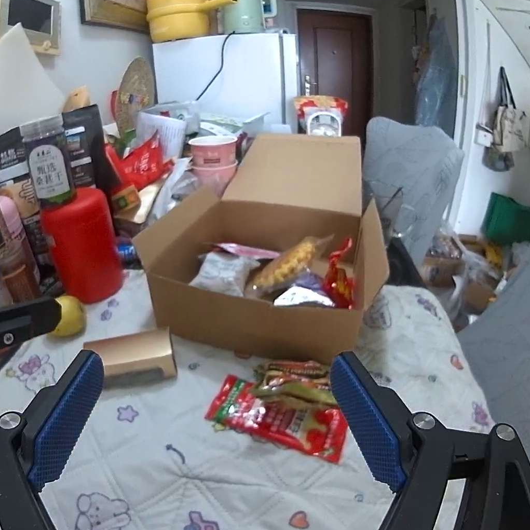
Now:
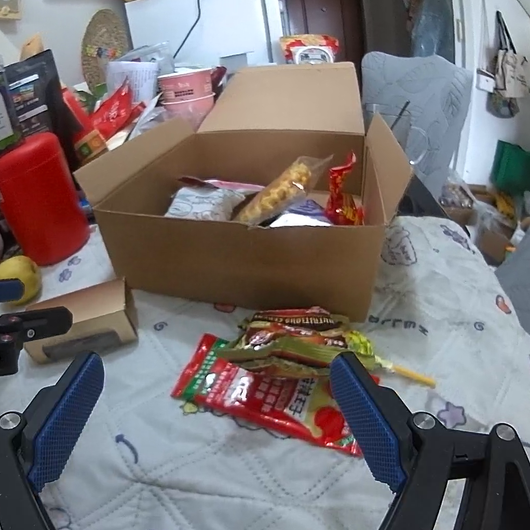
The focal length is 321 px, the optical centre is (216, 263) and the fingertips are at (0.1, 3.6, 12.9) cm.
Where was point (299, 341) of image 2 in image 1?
[300, 385]
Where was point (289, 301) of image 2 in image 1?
[291, 354]
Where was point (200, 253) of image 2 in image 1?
[229, 316]
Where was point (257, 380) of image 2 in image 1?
[268, 409]
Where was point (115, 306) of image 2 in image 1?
[163, 350]
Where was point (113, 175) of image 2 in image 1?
[159, 244]
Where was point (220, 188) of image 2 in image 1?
[241, 256]
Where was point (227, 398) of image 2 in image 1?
[247, 421]
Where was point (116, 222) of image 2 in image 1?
[162, 286]
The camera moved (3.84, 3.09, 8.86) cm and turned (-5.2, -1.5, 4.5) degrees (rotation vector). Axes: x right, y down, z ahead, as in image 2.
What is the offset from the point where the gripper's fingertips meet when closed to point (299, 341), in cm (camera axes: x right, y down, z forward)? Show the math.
In image 1: (300, 385)
Lens distortion: too large to triangulate
Depth by eye ≈ 16.2 cm
Right of the camera ≈ 4.4 cm
Down from the camera ≈ 4.1 cm
Offset = (right, down, depth) − fingertips = (4.4, 4.1, 16.2) − (0.1, 3.6, 12.9) = (4.3, 0.5, 3.3) cm
Between the fingers? no
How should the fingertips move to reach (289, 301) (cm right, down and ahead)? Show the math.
In image 1: (291, 354)
Lens distortion: too large to triangulate
Depth by eye ≈ 24.2 cm
Right of the camera = (x − centre x) × depth / focal length = (289 − 216) × 24.2 / 321 = 5.5 cm
Down from the camera = (y − centre y) × depth / focal length = (301 − 263) × 24.2 / 321 = 2.9 cm
Offset = (right, down, depth) − fingertips = (5.5, 2.9, 24.2) − (0.1, 3.6, 12.9) = (5.4, -0.7, 11.3) cm
Between the fingers? no
